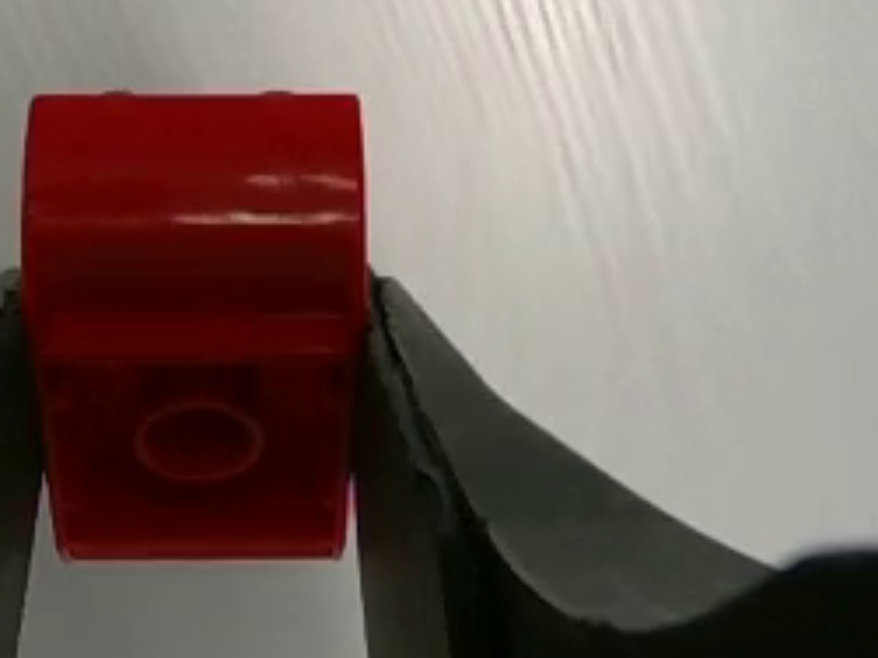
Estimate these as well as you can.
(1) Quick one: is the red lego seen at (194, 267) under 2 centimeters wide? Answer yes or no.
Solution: no
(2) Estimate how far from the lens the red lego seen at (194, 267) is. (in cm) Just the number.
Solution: 12.5
